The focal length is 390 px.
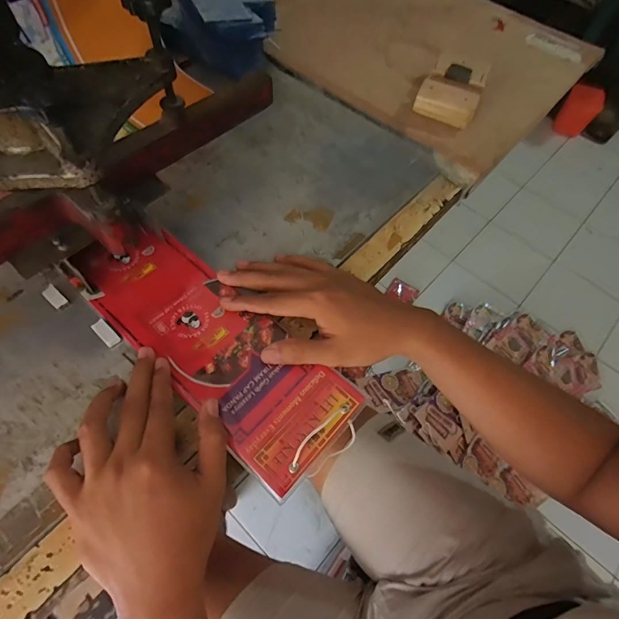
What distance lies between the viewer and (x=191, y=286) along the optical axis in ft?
1.27

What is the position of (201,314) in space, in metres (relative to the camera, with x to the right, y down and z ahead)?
(-0.103, 0.005, 0.372)

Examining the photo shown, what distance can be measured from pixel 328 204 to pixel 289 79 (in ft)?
0.87

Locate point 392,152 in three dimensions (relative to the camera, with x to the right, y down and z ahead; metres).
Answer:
(0.107, -0.202, 0.506)

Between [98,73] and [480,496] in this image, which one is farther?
[480,496]

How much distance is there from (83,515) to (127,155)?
29.5 centimetres

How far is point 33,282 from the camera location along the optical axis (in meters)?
0.38

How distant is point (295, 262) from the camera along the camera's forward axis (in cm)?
39.6

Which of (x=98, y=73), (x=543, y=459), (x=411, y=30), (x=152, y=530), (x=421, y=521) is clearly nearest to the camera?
(x=152, y=530)

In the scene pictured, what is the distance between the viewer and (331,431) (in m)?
0.32

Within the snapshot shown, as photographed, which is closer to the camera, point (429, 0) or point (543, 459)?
point (543, 459)

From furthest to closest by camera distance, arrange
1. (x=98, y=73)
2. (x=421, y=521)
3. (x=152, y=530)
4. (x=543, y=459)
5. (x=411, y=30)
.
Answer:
(x=411, y=30) → (x=421, y=521) → (x=543, y=459) → (x=98, y=73) → (x=152, y=530)

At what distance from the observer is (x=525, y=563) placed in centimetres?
43.4

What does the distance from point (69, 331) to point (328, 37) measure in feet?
1.94

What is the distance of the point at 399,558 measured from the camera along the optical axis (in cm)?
45.5

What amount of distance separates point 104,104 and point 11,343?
0.22 meters

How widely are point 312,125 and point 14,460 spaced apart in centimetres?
49.0

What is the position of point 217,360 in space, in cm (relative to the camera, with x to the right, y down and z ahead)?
(-8.2, 4.5, 34.8)

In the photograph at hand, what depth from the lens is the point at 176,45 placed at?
0.58 m

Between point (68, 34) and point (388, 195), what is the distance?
447mm

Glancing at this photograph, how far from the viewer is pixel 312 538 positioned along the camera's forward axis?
1.07 meters

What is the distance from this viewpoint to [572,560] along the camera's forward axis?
1.406 feet

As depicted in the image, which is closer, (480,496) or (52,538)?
(52,538)
